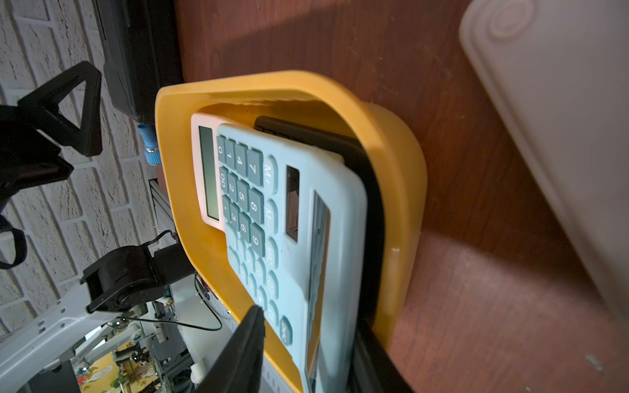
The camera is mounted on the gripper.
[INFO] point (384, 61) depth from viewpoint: 0.116 m
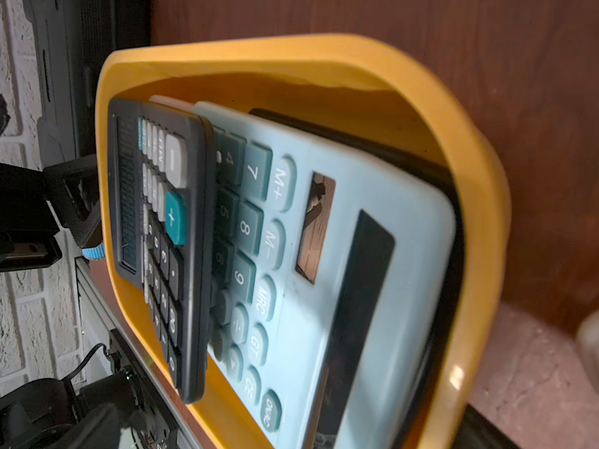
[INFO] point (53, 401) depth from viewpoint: 0.367 m
